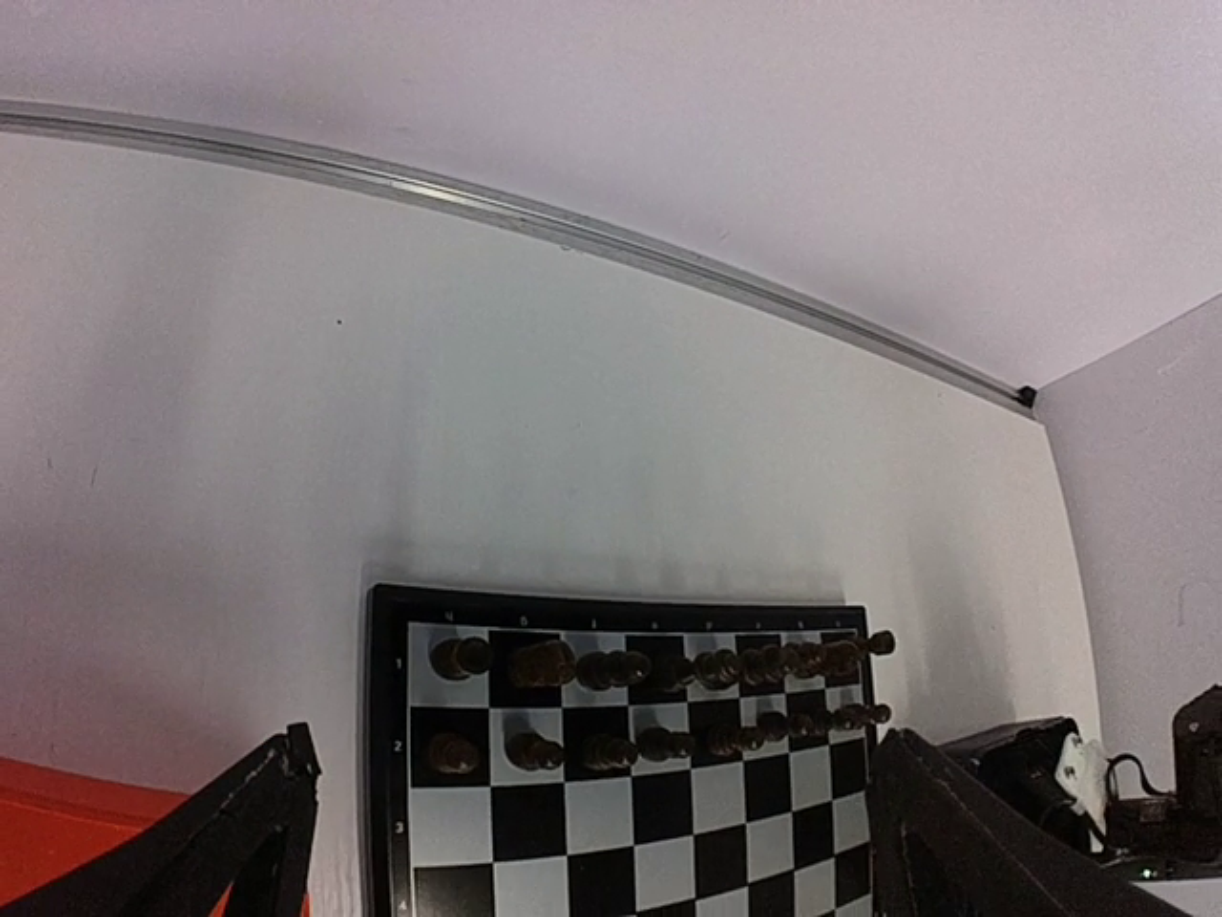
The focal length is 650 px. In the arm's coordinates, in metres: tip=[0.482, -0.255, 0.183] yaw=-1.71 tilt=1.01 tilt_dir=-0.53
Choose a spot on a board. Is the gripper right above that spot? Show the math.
Board: pixel (753, 831)
Going straight down, the gripper lands at: (375, 751)
Gap right in the image ~ 0.178 m
Gap up in the image ~ -0.041 m
Image right, in the arm's axes = (cos(yaw), sin(yaw)) = (cos(-1.71), sin(-1.71)) = (-0.139, -0.990)
Image up, in the arm's axes = (-sin(yaw), cos(yaw)) = (0.990, -0.139)
Move = gap right * image right + gap up * image up = 0.178 * (-0.139, -0.990) + (-0.041) * (0.990, -0.139) = (-0.065, -0.171) m
New position = tip + move = (0.482, -0.255) + (-0.065, -0.171) = (0.417, -0.426) m
Length of the move = sqrt((-0.065)**2 + (-0.171)**2) = 0.183 m
Lined up (within 0.02 m)? 0.183 >= 0.02, so no
